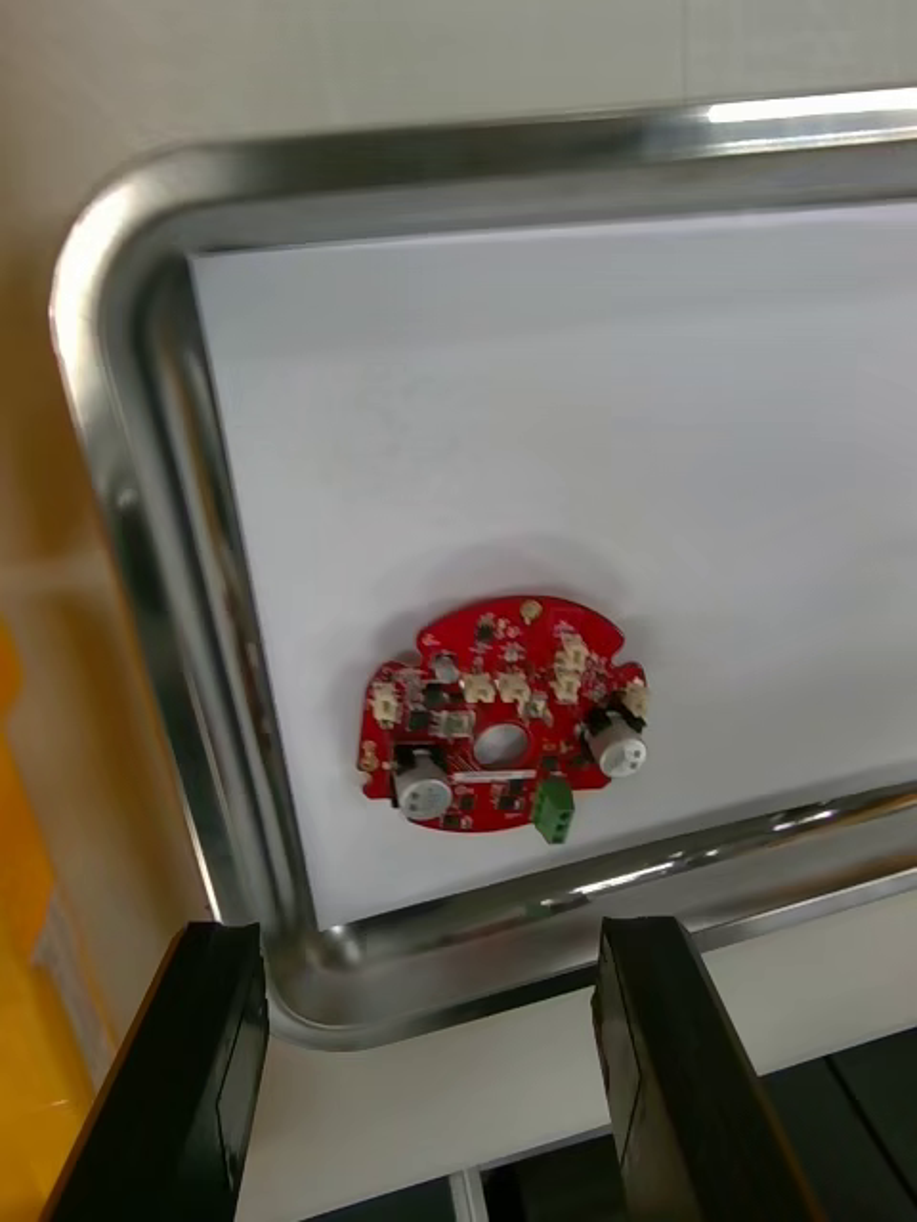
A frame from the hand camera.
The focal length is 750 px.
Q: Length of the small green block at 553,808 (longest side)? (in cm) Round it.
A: 2 cm
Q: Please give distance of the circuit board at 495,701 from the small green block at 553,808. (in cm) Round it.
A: 4 cm
